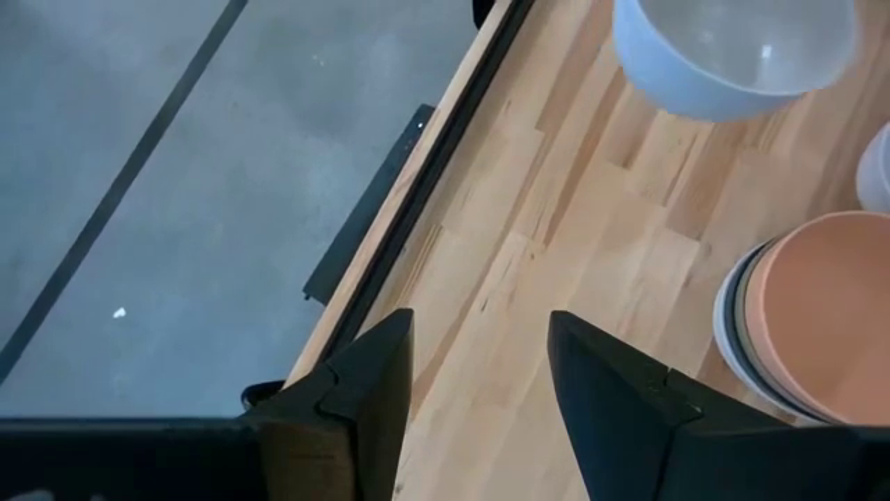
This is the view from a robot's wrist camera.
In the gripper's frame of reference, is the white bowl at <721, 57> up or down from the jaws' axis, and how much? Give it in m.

up: 0.079 metres

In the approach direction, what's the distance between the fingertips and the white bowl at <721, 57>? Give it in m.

0.247 metres

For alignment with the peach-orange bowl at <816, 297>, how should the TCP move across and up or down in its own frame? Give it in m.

right: 0.253 metres, down: 0.082 metres

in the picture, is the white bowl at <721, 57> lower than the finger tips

no

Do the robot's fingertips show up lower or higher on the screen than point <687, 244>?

lower

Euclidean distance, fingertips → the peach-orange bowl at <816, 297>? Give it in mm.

329 millimetres

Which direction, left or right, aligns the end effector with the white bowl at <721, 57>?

right

